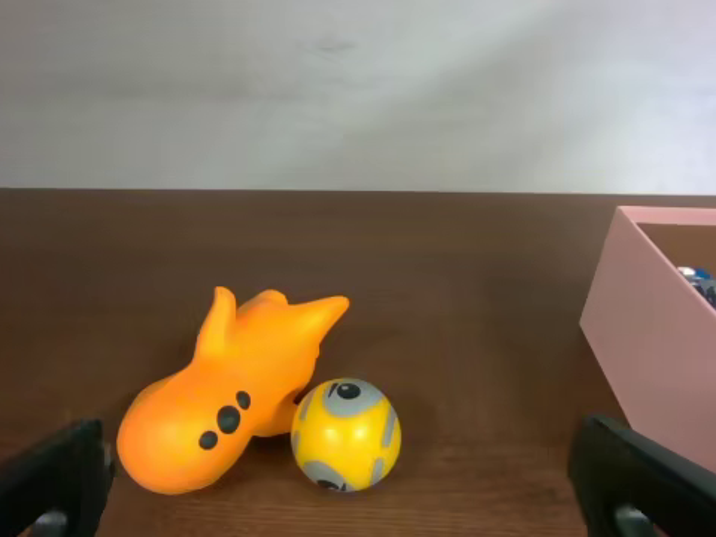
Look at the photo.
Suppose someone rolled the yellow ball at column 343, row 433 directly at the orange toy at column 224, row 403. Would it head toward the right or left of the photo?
left
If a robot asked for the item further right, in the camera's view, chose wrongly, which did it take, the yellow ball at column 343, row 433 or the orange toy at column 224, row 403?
the orange toy
